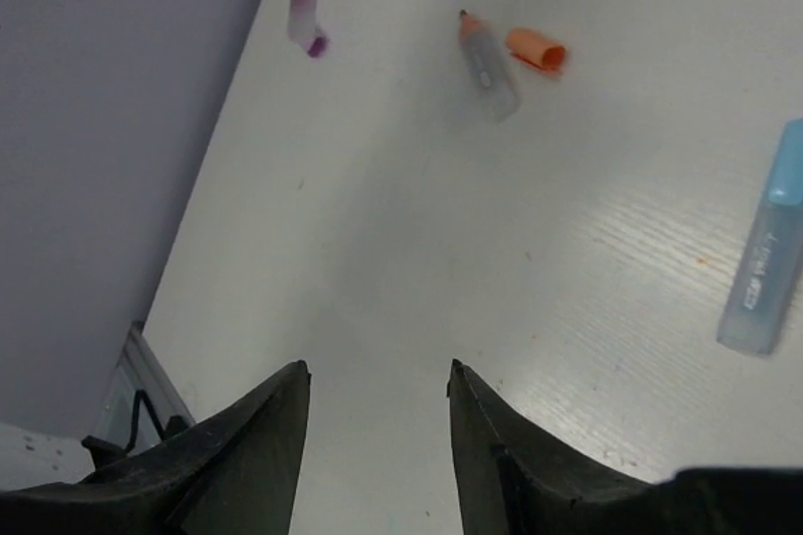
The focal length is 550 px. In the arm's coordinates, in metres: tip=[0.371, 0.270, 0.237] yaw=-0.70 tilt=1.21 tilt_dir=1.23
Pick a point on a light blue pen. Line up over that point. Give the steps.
Light blue pen: at (796, 190)
Spot straight below the gripper: (657, 397)
Offset right in the picture: about 0.078 m
Offset up in the picture: about 0.096 m
Picture right, in the arm's axes = (cos(yaw), sin(yaw)) = (cos(-0.70), sin(-0.70)) = (0.765, -0.644)
Picture up, in the arm's axes = (-sin(yaw), cos(yaw)) = (0.644, 0.765)
Move = offset right * picture right + offset up * picture up = 0.078 * (0.765, -0.644) + 0.096 * (0.644, 0.765) = (0.121, 0.023) m
Goal = tip + move = (0.371, 0.270) + (0.121, 0.023) = (0.492, 0.293) m
Distance to move = sqrt(0.121^2 + 0.023^2) = 0.123 m
Lined up before the move (within 0.02 m)? 0.123 >= 0.02, so no
